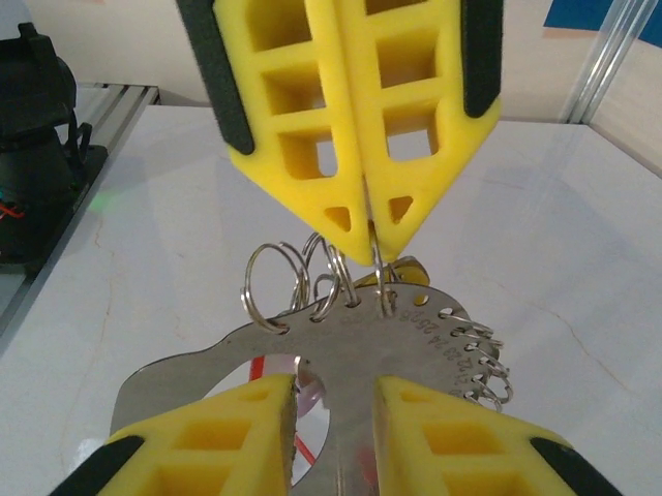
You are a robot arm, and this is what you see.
gap fingertips the metal plate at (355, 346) (cm) = 1.6
